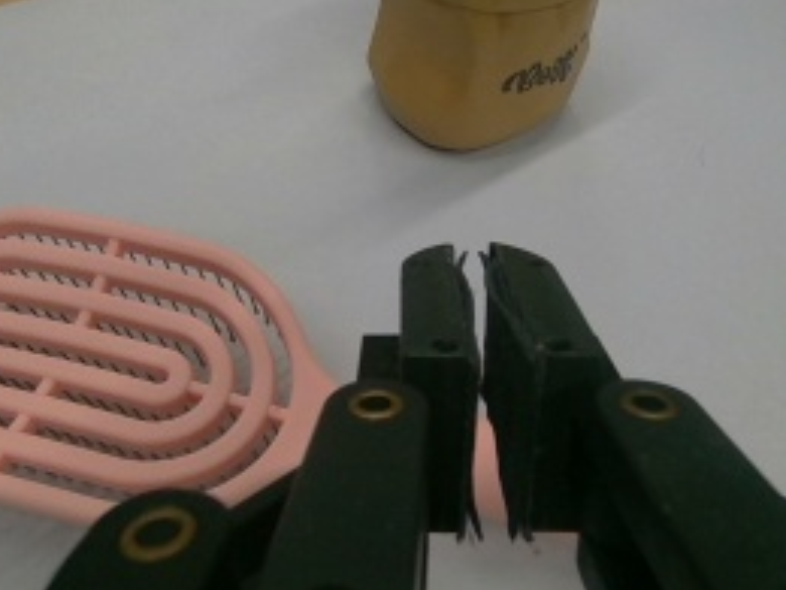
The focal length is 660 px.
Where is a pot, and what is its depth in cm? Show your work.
Position in the image: (494, 31)
Edge pixels: (383, 1), (589, 34)
Size in the image = √((589 - 383)² + (34 - 1)²) = 209 px
Physical size ≈ 7.4 cm
Distance from the camera = focal length · physical size / size in the image = 660 · 7.4 / 209 = 23.4 cm
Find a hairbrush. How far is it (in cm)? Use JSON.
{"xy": [64, 364], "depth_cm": 15.5}
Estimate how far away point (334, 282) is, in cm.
21.5
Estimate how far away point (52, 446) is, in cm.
14.2
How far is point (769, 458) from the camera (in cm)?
18.5
